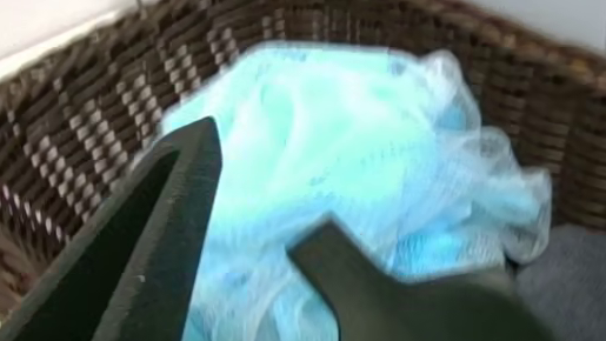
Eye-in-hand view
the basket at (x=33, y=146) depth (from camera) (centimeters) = 32.3
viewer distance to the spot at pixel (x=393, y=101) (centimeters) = 23.9
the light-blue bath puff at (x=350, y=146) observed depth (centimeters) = 23.2
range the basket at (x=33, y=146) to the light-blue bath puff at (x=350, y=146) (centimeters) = 15.1
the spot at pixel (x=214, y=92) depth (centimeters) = 25.7
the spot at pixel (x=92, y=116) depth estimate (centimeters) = 33.8
